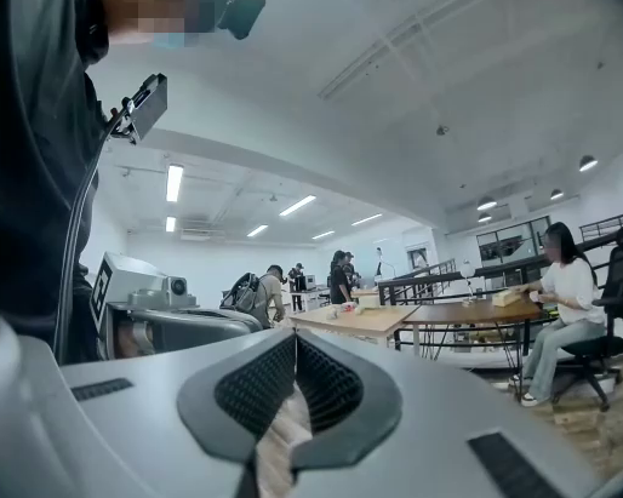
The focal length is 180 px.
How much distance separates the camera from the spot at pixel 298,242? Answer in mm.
That's 7469 mm.
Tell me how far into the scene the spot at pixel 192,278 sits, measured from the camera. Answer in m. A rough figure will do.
5.47 m, roughly.
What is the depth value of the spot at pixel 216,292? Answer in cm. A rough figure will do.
It's about 582 cm away.
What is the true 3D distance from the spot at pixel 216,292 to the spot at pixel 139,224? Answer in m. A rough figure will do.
approx 3.44 m
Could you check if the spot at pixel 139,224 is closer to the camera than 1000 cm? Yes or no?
Yes
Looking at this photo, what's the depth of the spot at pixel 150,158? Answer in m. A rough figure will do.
The spot at pixel 150,158 sits about 2.19 m away.
